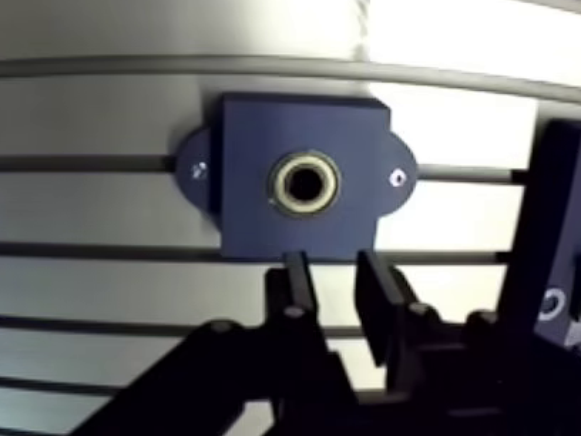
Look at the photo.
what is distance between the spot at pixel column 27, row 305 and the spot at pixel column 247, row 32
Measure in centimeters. 19.5 cm
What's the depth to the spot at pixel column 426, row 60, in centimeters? 25.3 cm
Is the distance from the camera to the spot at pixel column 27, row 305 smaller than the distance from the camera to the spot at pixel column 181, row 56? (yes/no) no
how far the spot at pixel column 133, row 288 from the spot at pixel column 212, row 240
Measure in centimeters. 5.3 cm
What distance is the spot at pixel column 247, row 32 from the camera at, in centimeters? 24.0 cm
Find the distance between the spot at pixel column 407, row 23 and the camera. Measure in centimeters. 24.5 cm
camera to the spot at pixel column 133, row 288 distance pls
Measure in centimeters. 28.9 cm
